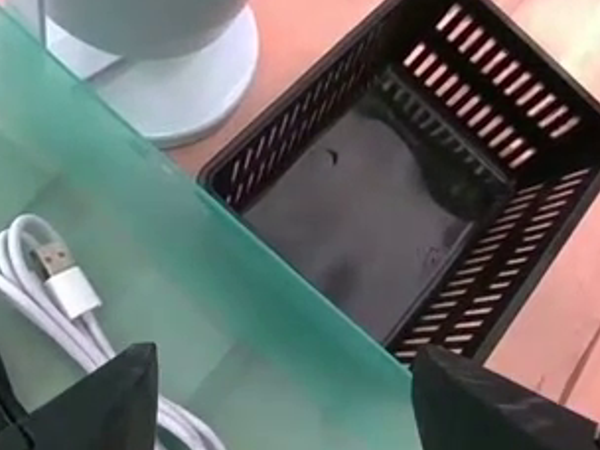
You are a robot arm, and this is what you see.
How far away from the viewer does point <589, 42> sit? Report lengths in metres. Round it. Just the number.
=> 0.38
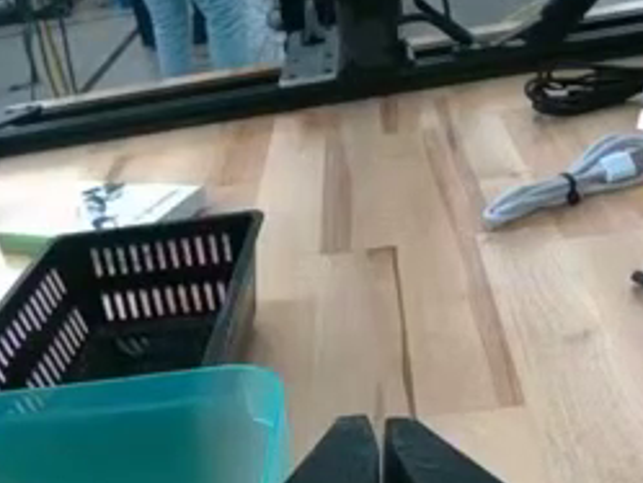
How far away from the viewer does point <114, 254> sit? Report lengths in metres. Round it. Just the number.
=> 0.44
